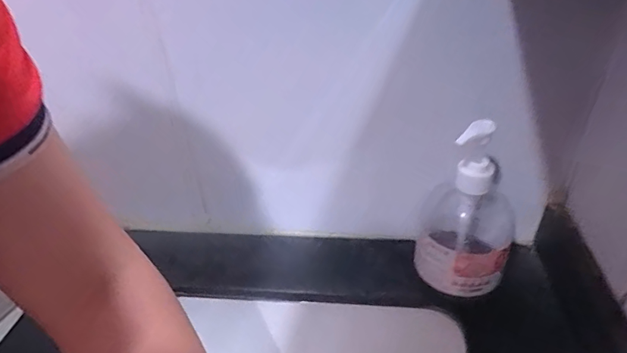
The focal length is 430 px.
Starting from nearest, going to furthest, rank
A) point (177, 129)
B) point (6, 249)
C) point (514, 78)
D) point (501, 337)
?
point (6, 249) → point (514, 78) → point (501, 337) → point (177, 129)

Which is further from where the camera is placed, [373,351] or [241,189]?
[241,189]

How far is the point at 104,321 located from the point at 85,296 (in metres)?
0.022

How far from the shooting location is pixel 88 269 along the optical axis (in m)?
0.293

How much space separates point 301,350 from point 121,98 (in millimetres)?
320

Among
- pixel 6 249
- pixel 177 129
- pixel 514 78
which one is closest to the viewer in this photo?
pixel 6 249

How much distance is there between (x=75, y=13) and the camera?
40.7 centimetres

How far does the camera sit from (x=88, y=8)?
0.404 metres

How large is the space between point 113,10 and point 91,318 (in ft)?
0.896

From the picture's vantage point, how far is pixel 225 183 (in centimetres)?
47.5

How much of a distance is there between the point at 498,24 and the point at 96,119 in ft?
1.293

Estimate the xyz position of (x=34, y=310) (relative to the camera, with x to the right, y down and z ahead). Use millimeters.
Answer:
(-191, 92, 298)

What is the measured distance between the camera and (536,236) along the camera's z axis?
445mm

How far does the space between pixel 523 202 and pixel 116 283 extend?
0.357m

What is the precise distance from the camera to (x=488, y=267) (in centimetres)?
37.1

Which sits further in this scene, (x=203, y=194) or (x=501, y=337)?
(x=203, y=194)

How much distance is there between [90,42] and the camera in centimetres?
42.0

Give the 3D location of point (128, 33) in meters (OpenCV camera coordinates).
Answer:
(-0.175, -0.135, 0.413)

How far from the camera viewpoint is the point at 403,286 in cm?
43.1

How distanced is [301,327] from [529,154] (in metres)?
0.277

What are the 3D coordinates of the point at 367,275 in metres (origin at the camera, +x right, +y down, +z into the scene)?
(0.056, 0.103, 0.447)

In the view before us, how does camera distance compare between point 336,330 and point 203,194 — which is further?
point 203,194

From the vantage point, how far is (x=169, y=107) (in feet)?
1.456
